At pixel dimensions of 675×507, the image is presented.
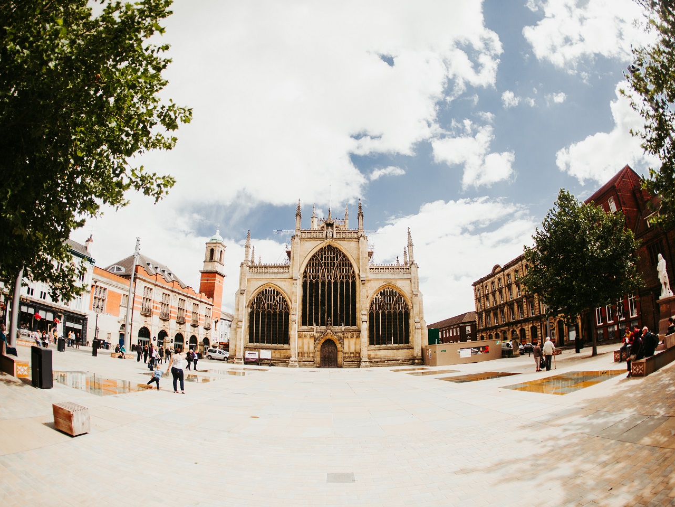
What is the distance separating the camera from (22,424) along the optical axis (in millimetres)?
7415

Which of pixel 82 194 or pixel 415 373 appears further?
pixel 415 373

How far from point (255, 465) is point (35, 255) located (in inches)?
430

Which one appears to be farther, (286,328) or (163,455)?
(286,328)

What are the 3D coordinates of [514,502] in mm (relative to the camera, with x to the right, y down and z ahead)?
(2357, 3320, 4824)

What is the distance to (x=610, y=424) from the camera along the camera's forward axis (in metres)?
7.59

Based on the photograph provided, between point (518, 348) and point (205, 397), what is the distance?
137 ft

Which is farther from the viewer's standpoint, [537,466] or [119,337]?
[119,337]

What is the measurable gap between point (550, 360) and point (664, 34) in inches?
589

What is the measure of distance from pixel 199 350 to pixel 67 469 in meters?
44.7

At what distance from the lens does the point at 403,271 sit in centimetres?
4446

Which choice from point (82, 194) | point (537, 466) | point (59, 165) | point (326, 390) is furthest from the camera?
point (326, 390)

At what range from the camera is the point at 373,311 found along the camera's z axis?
43352mm

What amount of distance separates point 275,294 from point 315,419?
111 ft

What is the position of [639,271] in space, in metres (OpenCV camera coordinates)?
(26.29, 1.59, 31.77)

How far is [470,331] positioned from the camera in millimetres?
73207

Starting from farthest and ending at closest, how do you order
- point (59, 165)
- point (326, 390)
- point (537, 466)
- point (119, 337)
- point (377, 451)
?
point (119, 337), point (326, 390), point (59, 165), point (377, 451), point (537, 466)

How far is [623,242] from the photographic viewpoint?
24651mm

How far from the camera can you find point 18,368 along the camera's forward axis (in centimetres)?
1169

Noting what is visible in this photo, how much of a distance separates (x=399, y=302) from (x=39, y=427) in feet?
127

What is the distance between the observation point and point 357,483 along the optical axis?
5662 millimetres

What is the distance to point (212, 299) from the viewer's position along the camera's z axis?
64951mm

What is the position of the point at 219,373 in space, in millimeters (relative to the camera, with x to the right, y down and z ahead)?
(-7921, 8046, 23680)
